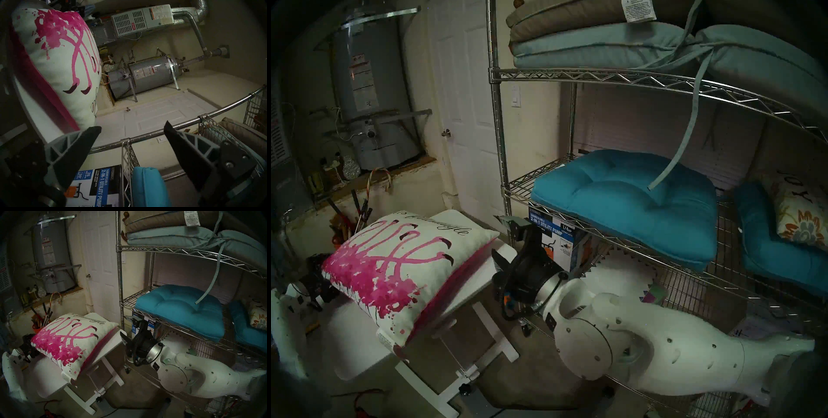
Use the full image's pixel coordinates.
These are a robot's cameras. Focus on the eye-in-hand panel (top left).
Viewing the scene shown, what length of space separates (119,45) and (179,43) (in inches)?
57.13

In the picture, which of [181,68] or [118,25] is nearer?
[118,25]

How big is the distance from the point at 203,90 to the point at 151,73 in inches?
38.55

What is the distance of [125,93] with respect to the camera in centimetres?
209.5

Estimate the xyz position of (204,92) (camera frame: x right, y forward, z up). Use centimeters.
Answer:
(121.4, 157.1, 14.9)

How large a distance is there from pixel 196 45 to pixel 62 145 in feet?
10.452

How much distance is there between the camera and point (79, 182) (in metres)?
0.328

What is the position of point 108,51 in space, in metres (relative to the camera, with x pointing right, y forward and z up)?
(-0.505, 2.140, 1.073)

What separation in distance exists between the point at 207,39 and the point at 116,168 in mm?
3153

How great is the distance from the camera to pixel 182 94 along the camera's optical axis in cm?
178.7

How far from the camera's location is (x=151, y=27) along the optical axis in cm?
153.9

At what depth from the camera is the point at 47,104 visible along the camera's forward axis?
11.26 inches

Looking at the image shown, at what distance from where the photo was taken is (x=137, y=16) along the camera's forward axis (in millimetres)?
1460

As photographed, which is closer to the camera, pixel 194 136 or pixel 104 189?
pixel 194 136

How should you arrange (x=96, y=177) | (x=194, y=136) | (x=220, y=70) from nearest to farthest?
1. (x=194, y=136)
2. (x=96, y=177)
3. (x=220, y=70)

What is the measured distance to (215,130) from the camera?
0.364 metres

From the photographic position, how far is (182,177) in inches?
27.38
